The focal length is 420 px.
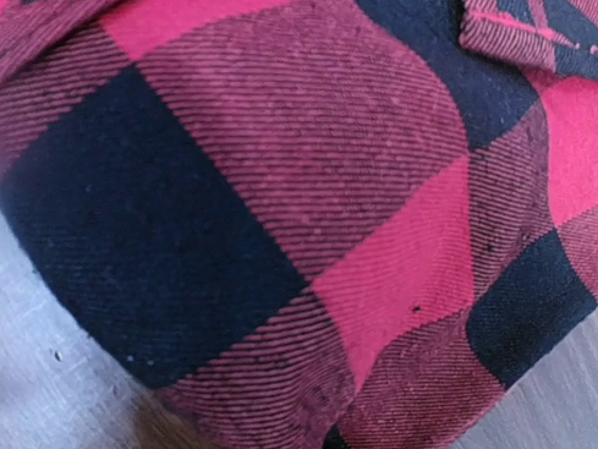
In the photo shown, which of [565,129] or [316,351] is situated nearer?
[316,351]

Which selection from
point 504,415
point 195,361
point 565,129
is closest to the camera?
point 195,361

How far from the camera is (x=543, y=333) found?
10.4 cm

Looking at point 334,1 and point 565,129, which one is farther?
point 565,129

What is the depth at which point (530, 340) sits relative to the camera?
103mm

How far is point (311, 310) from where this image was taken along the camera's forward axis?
2.38 inches

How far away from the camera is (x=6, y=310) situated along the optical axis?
0.262 feet

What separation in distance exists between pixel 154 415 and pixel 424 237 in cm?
7.5

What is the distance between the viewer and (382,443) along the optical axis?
0.309ft

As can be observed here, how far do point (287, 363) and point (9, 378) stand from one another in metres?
0.07

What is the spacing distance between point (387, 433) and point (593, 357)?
0.11 meters

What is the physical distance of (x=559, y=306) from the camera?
10.4cm

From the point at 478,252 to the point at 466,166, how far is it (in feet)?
0.07

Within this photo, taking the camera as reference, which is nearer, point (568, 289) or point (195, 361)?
point (195, 361)

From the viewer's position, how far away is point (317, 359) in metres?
0.06

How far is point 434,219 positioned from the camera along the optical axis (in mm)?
74

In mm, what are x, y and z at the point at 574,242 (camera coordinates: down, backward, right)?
(5, -102, 80)

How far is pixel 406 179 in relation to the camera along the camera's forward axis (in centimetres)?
6.5

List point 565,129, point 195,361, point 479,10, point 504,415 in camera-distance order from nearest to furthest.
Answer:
point 195,361 < point 479,10 < point 565,129 < point 504,415

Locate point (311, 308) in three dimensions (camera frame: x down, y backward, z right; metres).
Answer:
(0.012, -0.060, 0.002)

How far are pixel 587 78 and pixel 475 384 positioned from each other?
0.315 ft

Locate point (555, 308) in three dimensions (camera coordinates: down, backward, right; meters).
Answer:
(0.024, -0.103, 0.075)

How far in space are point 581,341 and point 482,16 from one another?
0.419ft
